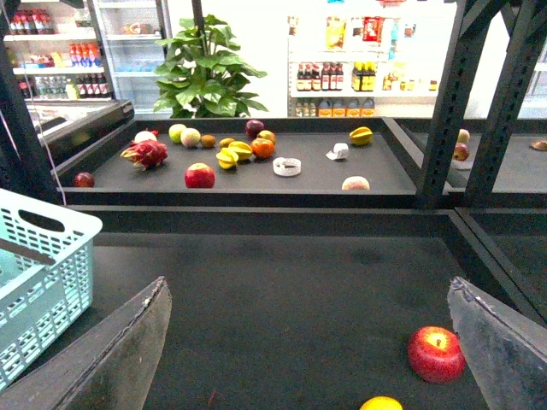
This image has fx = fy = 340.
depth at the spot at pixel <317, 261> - 0.77 metres.
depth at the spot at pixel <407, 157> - 1.16 metres.
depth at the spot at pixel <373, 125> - 1.53 metres.
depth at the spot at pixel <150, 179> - 1.14 metres.
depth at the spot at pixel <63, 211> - 0.59 metres.
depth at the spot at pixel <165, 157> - 1.26 metres.
